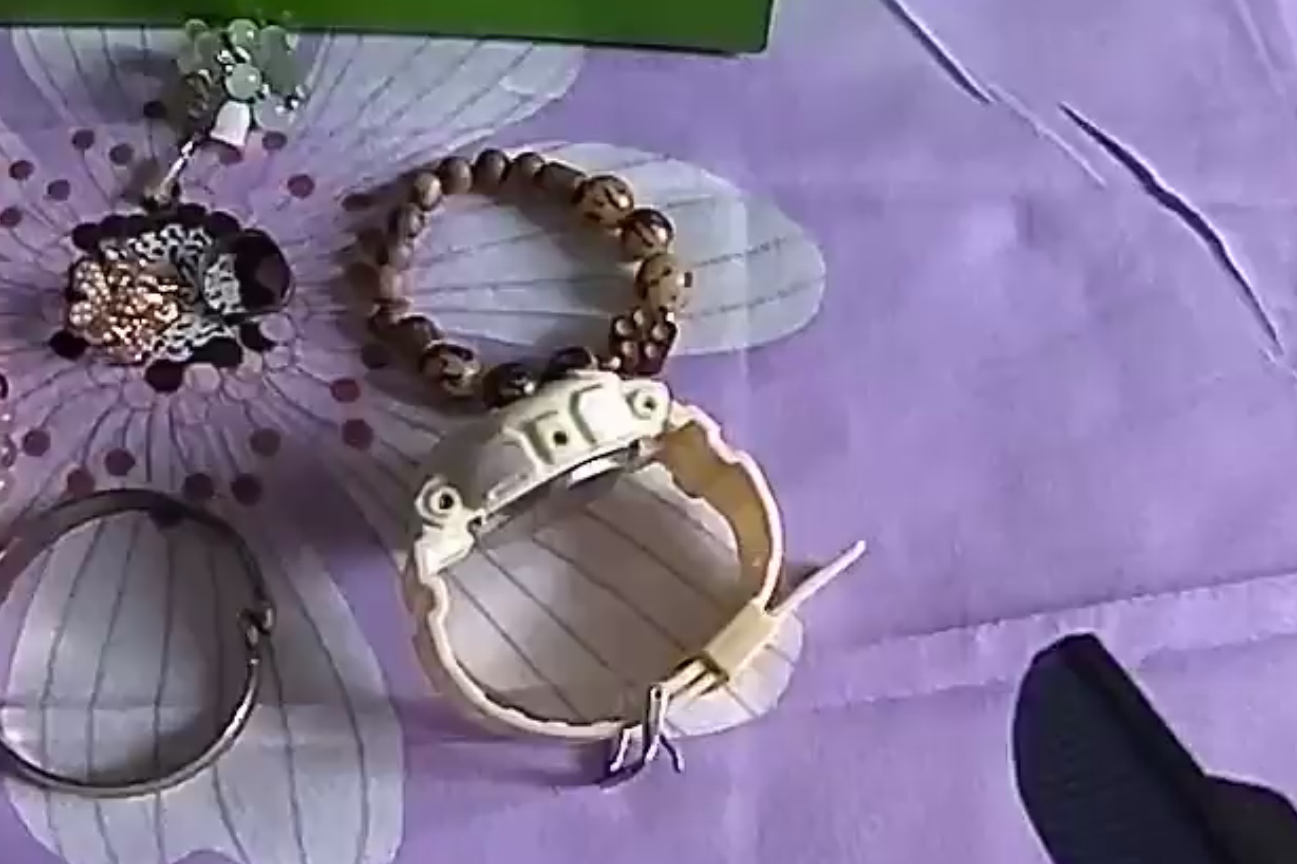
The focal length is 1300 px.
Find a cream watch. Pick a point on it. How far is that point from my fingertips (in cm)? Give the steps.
Where the fingertips would meet: at (490, 645), depth ~ 12.9 cm
Cream watch: at (598, 421), depth ~ 21.0 cm
Forward = object depth - fingertip depth = 21.0 - 12.9 = 8.1 cm
Right of the fingertips ~ 1.8 cm
Down from the fingertips ~ -1.5 cm
Total distance = sqrt(forward**2 + right**2 + down**2) = sqrt(8.1**2 + 1.8**2 + (-1.5)**2) = 8.4 cm
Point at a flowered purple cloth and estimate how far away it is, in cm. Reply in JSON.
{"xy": [1173, 231], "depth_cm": 27.0}
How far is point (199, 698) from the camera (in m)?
0.227
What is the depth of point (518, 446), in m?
0.206
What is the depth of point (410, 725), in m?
0.222
